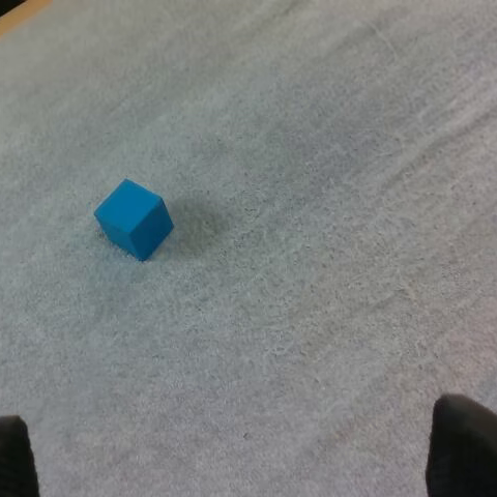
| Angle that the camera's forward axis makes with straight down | 35 degrees |
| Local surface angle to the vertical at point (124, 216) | 89 degrees |
